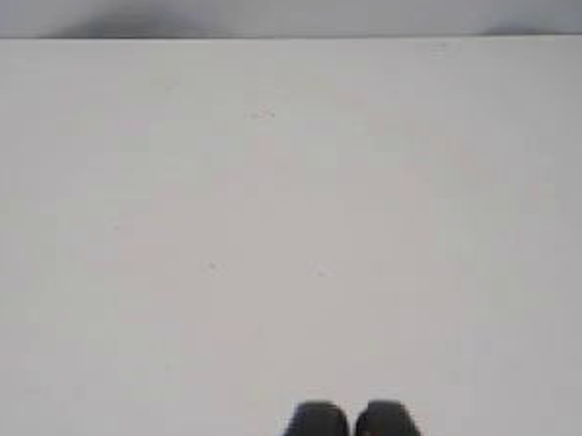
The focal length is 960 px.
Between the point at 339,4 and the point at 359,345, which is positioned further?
the point at 339,4

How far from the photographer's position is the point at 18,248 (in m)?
0.489

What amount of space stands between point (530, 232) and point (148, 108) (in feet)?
0.871

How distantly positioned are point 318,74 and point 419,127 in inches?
4.10

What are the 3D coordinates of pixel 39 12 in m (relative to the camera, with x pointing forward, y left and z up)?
(0.726, 0.185, 0.151)

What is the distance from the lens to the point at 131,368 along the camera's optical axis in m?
0.408

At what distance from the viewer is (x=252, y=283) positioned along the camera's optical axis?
1.513ft

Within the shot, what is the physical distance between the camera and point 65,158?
0.570m

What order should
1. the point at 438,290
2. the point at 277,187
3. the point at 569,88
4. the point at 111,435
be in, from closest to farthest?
the point at 111,435, the point at 438,290, the point at 277,187, the point at 569,88

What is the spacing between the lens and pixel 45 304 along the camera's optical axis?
1.468ft

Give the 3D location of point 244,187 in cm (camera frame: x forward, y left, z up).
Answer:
(54.0, 2.6, 1.7)

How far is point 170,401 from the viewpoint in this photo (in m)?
0.390

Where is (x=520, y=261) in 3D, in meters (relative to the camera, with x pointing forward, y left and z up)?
(0.474, -0.115, -0.022)

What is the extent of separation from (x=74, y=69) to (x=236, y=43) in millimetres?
121

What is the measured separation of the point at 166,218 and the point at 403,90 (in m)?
0.219

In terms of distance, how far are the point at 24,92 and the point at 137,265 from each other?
0.750 feet

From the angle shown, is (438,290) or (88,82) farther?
(88,82)

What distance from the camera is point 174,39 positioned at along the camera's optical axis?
734 millimetres

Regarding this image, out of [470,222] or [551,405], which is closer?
[551,405]

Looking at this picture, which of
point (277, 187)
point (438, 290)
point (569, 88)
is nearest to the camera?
point (438, 290)

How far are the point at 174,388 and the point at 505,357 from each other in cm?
14.2

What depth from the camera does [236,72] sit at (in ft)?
2.229

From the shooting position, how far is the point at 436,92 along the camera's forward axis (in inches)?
25.61
